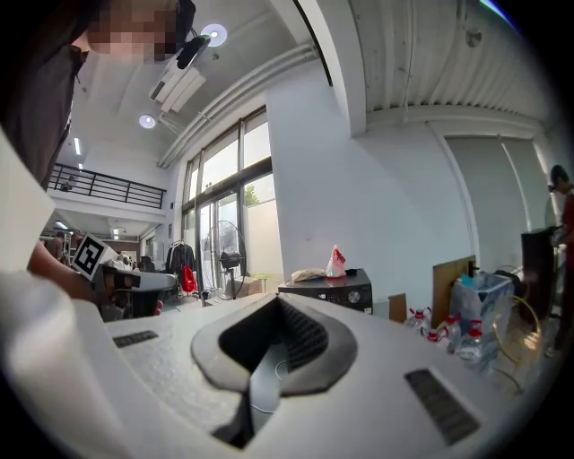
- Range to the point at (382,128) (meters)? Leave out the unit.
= 1.27
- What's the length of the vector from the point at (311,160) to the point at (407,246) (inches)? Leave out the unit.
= 60
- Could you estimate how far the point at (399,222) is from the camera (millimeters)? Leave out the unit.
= 1172
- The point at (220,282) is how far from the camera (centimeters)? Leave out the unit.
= 270
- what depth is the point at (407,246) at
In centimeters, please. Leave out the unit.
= 111
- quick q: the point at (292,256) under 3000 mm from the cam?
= Yes.
